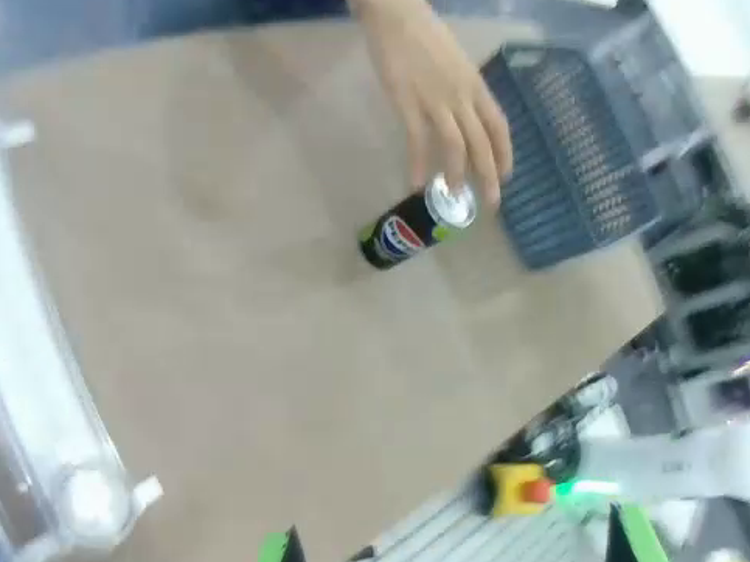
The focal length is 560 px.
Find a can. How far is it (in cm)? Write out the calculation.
Location: (418, 230)
Endpoints: (401, 200), (434, 245)
Size in the image = √((434 - 401)² + (245 - 200)²) = 56 px
Physical size ≈ 5.5 cm
Depth = focal length · physical size / size in the image = 560 · 5.5 / 56 = 55.0 cm
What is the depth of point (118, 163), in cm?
46.6
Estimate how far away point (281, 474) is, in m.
0.52
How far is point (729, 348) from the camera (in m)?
2.29
